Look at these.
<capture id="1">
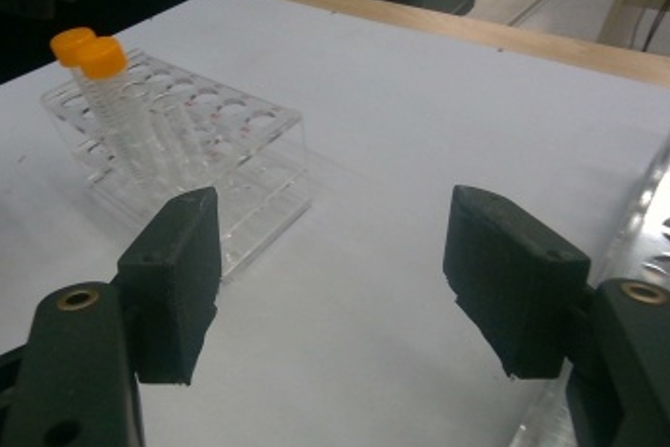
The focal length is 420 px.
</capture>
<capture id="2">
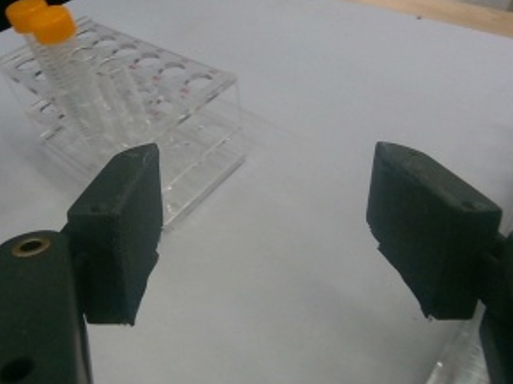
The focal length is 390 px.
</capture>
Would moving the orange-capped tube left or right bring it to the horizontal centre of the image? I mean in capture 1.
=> right
